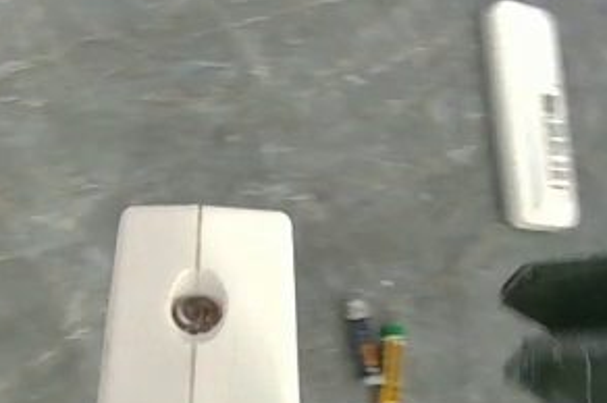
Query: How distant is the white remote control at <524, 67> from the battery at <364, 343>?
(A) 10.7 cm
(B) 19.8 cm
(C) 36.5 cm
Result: (B)
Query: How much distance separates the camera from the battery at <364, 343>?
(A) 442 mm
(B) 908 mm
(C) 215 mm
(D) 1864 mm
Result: (A)
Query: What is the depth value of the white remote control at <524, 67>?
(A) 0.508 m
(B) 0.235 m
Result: (A)
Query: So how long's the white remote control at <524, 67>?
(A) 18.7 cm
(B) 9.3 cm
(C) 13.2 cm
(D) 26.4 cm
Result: (C)
